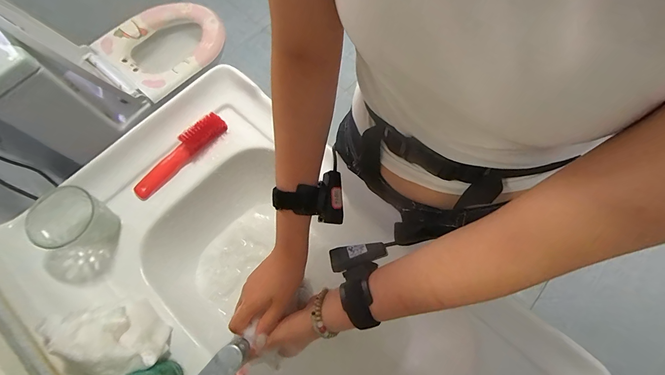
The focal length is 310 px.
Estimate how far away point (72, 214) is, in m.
0.435
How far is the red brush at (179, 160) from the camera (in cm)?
54.6
